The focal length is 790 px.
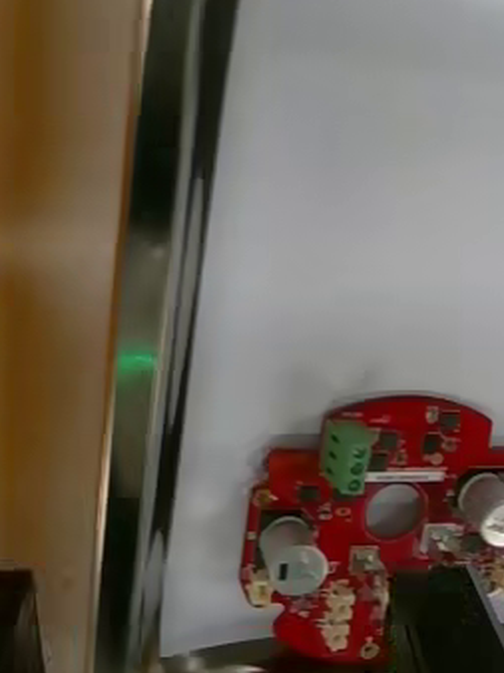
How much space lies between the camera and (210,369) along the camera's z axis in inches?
8.53

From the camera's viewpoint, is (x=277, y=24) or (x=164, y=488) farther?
(x=164, y=488)

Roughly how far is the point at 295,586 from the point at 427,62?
146 mm

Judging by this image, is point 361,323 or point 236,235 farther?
point 361,323

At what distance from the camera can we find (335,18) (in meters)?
0.18

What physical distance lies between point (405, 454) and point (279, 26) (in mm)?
131

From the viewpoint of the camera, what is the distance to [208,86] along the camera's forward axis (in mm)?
176

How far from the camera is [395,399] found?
23.4 cm

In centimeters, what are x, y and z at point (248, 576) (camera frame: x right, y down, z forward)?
(-0.1, 7.0, 24.5)

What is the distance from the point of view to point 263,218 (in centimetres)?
19.9

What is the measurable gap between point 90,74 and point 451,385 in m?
0.14

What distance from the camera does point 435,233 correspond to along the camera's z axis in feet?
0.70

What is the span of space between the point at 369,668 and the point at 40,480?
127 millimetres

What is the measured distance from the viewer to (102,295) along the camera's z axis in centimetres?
20.3

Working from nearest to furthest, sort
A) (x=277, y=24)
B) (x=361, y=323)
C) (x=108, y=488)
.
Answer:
(x=277, y=24) < (x=108, y=488) < (x=361, y=323)

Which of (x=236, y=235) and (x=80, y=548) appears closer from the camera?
(x=236, y=235)

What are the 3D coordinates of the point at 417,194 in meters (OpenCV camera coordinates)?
(0.044, -0.038, 0.206)

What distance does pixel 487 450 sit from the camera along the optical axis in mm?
248

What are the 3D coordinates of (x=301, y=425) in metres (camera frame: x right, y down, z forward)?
(0.014, 0.025, 0.232)

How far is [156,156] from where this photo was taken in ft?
0.52

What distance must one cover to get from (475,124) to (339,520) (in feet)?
0.40

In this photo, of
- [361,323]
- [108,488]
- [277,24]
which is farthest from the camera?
[361,323]

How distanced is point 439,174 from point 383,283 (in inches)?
1.31
